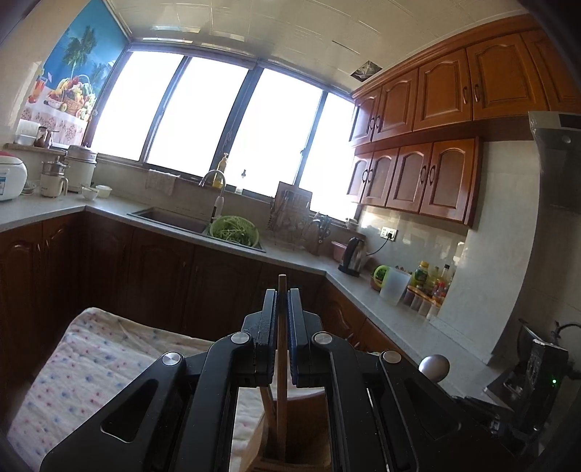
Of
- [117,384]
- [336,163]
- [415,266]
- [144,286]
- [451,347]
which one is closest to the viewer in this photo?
[117,384]

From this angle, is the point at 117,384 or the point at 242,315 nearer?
the point at 117,384

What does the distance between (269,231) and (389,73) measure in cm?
149.5

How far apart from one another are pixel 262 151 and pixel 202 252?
107.2 centimetres

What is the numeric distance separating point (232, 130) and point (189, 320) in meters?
1.454

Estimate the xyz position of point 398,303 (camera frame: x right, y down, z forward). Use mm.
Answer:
(599, 328, 986)

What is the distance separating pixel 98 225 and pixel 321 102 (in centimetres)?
198.2

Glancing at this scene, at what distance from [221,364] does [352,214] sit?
6.846 ft

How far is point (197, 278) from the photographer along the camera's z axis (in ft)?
3.617

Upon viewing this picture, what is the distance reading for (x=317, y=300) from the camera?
48.46 inches

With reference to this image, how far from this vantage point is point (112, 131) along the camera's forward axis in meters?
1.415

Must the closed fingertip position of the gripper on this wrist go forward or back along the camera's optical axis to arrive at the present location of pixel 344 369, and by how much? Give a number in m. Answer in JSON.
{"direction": "back", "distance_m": 0.073}

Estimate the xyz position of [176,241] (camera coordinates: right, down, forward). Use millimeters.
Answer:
(-514, 14, 1038)

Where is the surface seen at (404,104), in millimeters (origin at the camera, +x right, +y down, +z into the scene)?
(771, -827, 1039)

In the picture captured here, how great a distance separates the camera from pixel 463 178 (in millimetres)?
729

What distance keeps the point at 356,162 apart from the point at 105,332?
6.288ft

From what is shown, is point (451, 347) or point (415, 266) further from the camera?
point (415, 266)

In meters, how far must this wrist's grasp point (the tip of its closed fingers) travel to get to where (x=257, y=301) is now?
1.117

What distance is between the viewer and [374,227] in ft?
5.823

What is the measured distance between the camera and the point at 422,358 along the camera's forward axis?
486 mm

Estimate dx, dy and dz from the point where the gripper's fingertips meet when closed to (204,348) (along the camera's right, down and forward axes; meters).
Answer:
(-0.149, 0.187, 0.264)

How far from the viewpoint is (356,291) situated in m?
1.009

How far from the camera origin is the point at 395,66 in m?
1.064

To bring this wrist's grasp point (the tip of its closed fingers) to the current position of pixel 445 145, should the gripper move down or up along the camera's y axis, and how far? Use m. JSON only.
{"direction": "up", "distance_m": 0.512}

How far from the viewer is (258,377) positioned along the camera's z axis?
0.205 feet

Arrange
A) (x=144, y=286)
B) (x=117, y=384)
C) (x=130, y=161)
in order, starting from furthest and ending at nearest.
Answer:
(x=130, y=161), (x=144, y=286), (x=117, y=384)

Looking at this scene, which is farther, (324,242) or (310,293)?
(324,242)
